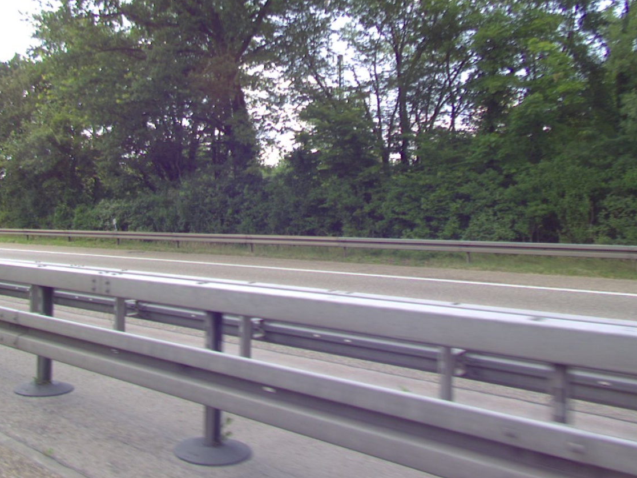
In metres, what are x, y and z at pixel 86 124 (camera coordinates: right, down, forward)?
(-11.75, -5.63, 27.39)

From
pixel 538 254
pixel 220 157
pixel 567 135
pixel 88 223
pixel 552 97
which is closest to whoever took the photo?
pixel 538 254

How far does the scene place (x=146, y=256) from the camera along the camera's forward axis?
76.6 ft

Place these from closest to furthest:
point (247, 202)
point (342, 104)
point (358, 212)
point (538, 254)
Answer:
point (538, 254) → point (358, 212) → point (247, 202) → point (342, 104)

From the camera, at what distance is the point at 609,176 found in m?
17.3

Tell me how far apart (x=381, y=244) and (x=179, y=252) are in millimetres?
9316

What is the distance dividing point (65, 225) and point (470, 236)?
23539 millimetres

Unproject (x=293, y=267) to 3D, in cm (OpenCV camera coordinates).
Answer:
(-81, 89, 1839)

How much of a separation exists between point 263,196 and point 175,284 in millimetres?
11926

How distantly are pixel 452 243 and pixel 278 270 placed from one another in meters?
6.02

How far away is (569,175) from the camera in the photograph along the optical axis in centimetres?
1765

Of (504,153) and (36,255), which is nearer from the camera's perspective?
(504,153)

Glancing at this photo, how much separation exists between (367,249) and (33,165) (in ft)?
76.6

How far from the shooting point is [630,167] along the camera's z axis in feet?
56.3

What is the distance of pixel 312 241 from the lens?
77.1 ft

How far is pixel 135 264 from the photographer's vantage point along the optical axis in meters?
19.8

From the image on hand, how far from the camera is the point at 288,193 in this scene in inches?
927

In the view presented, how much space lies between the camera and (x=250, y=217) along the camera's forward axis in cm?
2445

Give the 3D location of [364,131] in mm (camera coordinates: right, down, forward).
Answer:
(1694, -3942, 21642)

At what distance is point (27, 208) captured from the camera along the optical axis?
32.5 meters

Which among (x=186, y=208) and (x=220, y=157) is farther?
(x=220, y=157)

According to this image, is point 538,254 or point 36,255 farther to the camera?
point 36,255

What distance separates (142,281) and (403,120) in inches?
711
